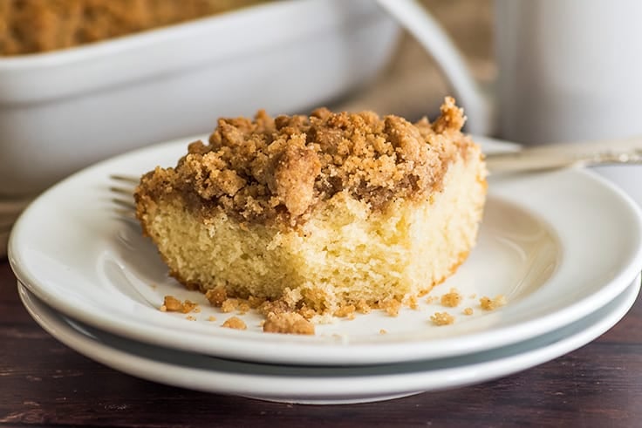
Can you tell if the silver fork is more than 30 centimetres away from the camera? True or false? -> true
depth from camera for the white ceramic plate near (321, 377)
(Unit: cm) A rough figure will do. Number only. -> 37
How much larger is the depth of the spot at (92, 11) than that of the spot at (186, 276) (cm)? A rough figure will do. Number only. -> 12
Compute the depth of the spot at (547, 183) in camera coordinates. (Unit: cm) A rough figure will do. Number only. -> 50
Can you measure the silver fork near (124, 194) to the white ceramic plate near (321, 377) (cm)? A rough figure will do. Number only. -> 15
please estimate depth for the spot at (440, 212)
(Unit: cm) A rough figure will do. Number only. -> 46
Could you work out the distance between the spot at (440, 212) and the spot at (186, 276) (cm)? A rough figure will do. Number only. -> 9
